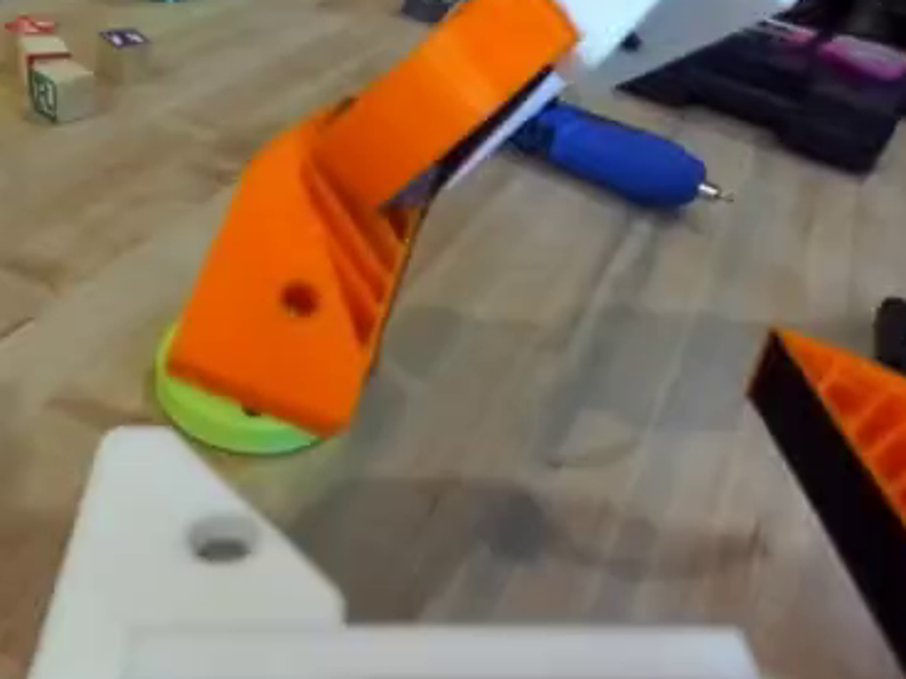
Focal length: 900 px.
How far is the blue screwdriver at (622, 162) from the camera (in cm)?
57.8
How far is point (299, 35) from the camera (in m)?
0.785
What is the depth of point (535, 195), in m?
0.606
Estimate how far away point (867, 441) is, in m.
0.168
